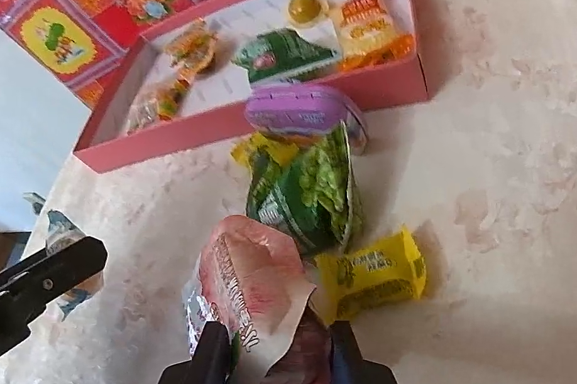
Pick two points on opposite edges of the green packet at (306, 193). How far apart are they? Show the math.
Actual size ≈ 5.1 cm
Opposite edges: (246, 205), (356, 184)
Size in the image = √((356 − 246)² + (205 − 184)²) = 112 px
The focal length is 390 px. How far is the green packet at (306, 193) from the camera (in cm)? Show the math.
Distance = focal length × actual size ÷ size in the image = 390 × 5.1 ÷ 112 = 17.8 cm
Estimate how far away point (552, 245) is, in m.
0.132
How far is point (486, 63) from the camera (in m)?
0.189
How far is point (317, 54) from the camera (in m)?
0.216
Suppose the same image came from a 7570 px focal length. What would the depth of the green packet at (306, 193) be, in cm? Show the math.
Distance = focal length × actual size ÷ size in the image = 7570 × 5.1 ÷ 112 = 344.7 cm
